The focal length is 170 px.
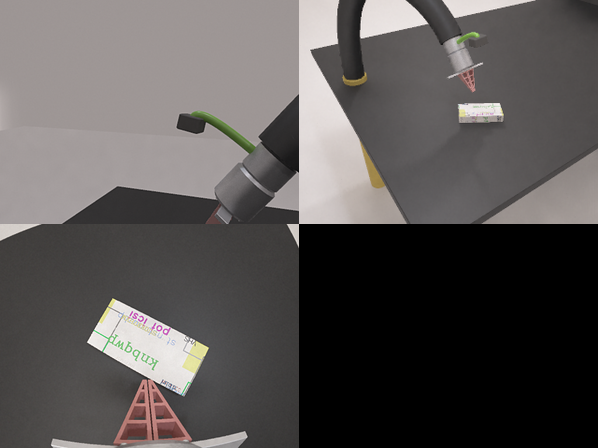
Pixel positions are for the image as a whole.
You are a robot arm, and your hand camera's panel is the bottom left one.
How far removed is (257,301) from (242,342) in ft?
0.245

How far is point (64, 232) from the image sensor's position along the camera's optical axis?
0.280 meters

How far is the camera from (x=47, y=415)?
0.736ft

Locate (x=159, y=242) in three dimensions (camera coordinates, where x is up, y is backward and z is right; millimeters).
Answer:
(158, -266, 19)

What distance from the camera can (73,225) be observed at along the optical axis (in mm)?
282

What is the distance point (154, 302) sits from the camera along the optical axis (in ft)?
0.816

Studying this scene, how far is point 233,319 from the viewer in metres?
0.242

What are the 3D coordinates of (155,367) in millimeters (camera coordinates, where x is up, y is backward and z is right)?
(-37, -208, 8)

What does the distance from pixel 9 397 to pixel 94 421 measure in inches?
6.80

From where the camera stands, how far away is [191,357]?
0.209 meters

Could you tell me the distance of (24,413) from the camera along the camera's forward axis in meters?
0.224

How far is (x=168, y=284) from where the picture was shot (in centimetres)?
25.3

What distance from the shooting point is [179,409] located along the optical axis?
0.734ft

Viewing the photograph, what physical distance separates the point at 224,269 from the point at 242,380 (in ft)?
0.578

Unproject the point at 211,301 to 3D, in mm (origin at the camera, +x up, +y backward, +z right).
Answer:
(50, -247, 93)

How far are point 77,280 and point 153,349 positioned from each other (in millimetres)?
169
